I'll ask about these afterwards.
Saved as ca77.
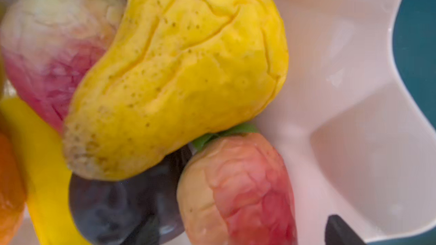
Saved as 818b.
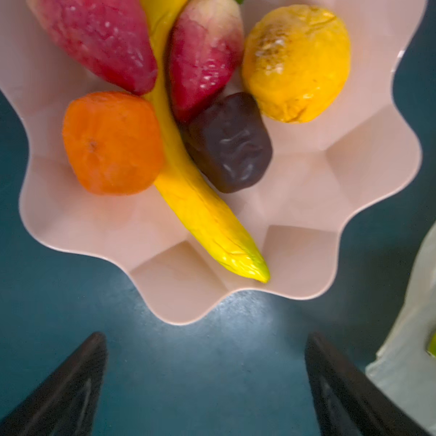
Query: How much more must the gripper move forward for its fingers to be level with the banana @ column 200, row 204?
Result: About 86 mm
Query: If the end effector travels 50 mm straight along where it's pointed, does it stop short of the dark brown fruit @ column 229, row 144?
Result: Yes
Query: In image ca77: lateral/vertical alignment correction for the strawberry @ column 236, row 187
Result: 1 mm to the left; 26 mm up
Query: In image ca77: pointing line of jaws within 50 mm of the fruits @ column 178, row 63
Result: No
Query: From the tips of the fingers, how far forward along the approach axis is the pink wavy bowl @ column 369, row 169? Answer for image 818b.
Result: About 105 mm
